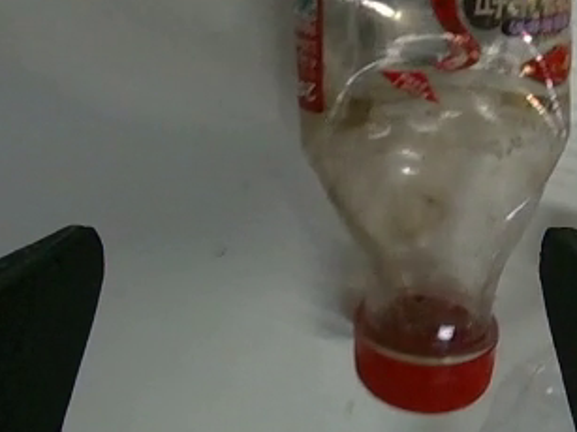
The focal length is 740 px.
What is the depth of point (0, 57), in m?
0.192
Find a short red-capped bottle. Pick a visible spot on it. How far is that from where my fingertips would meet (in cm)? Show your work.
Where the fingertips would meet: at (317, 243), depth ≈ 14.9 cm
Short red-capped bottle: at (436, 136), depth ≈ 17.7 cm
Ahead = object depth − fingertip depth = 17.7 − 14.9 = 2.8 cm
Right of the fingertips ≈ 2.7 cm
Down from the fingertips ≈ -2.3 cm
Straight-line distance = √(ahead² + right² + down²) = √(2.8² + 2.7² + (-2.3)²) = 4.5 cm
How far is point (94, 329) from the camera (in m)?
0.216
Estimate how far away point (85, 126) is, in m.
0.200
